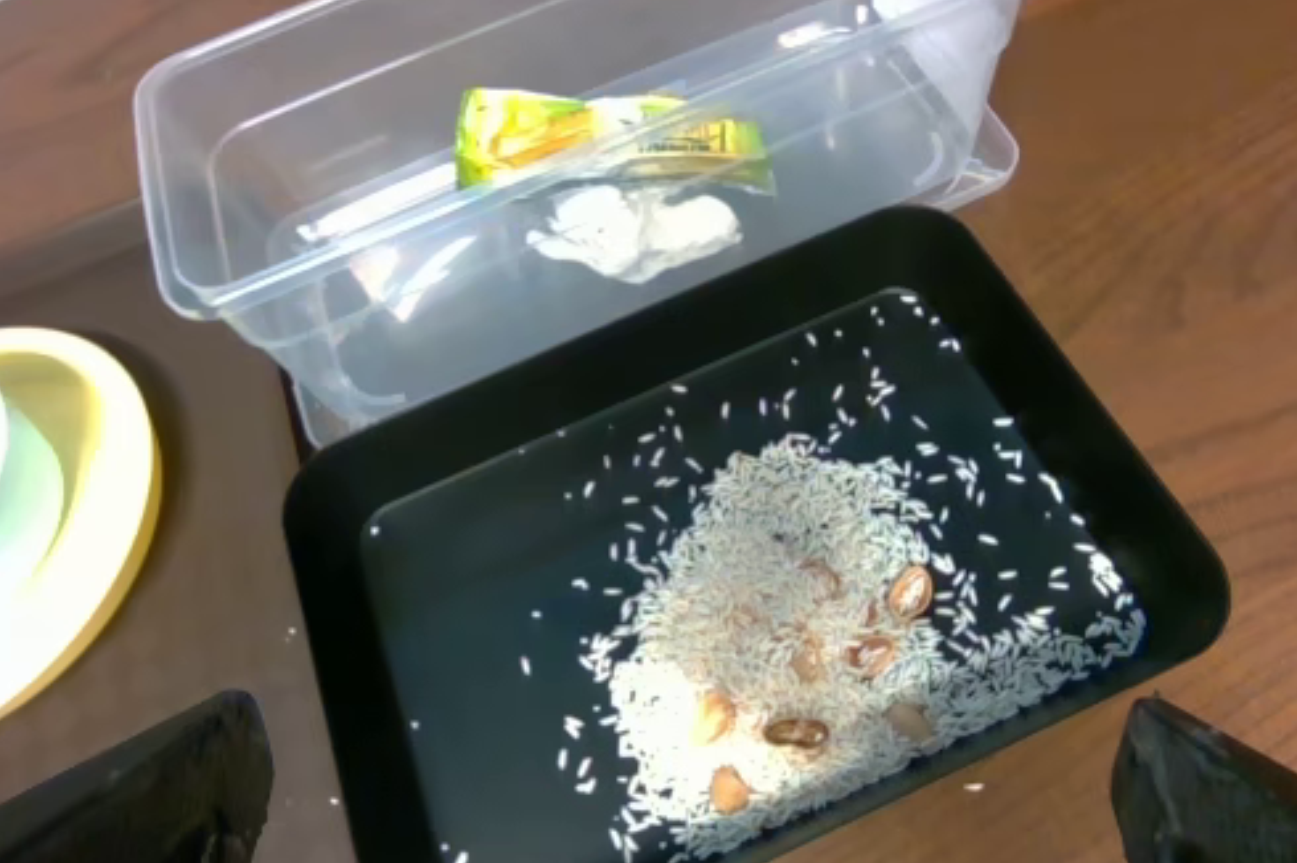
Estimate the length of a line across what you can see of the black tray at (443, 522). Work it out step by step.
Real size ≈ 27.2 cm
Edges: (333, 747), (1106, 413)
Apparent size = √((1106 − 333)² + (747 − 413)²) = 842 px
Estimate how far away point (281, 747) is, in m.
0.300
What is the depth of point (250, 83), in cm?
32.6
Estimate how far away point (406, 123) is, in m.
0.368
